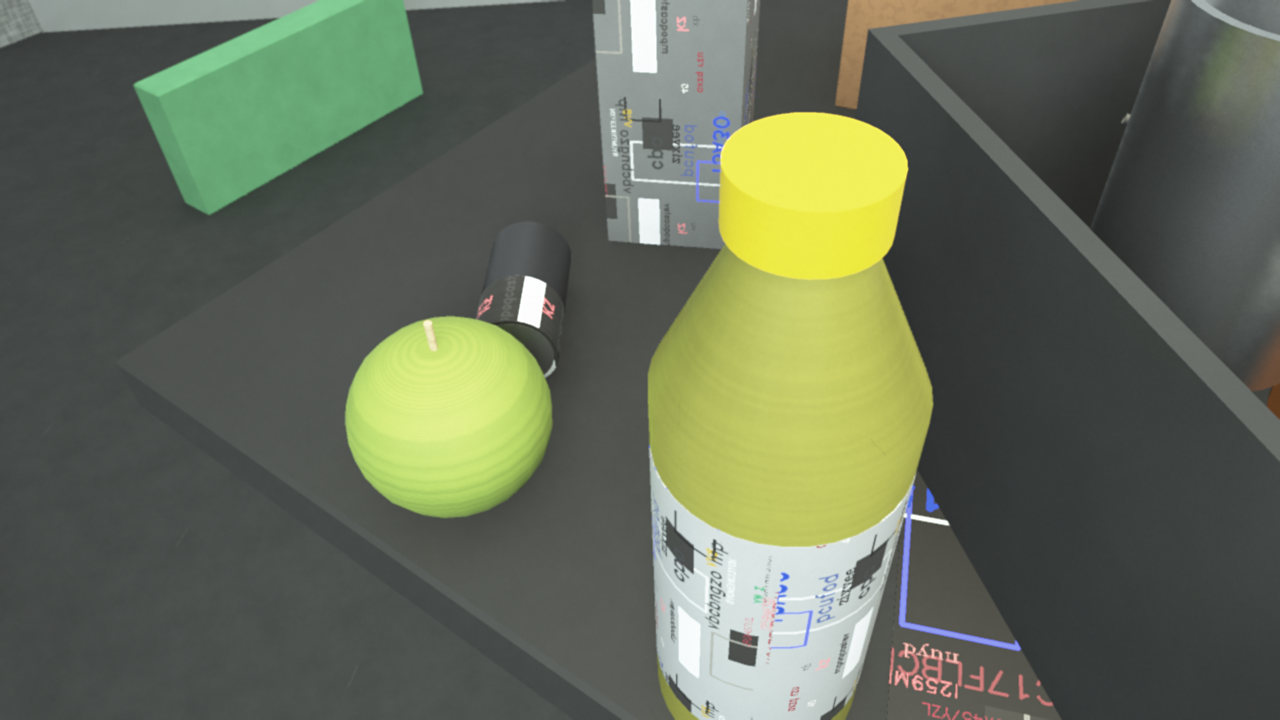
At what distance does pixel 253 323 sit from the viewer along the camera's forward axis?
385 mm

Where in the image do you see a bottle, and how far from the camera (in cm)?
[784,429], 16.3 cm

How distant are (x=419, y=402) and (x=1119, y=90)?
0.860 feet

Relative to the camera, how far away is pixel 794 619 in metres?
0.196

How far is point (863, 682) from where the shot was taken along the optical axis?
0.866 feet

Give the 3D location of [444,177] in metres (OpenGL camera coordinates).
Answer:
(-0.097, 0.091, -0.461)

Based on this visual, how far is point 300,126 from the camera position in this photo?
6.423 ft

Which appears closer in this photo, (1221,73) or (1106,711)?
(1221,73)

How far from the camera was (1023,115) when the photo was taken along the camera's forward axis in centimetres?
32.3

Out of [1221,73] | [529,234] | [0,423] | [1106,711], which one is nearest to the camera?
[1221,73]

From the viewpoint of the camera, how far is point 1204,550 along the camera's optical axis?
0.187 metres

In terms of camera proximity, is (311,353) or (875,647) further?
(311,353)

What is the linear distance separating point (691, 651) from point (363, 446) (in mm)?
120

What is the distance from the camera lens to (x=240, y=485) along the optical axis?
1362mm

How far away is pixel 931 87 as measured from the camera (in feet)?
0.872

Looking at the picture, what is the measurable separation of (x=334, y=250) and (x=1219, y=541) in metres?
0.357

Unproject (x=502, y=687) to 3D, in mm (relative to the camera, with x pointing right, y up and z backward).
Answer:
(-167, -398, -1123)
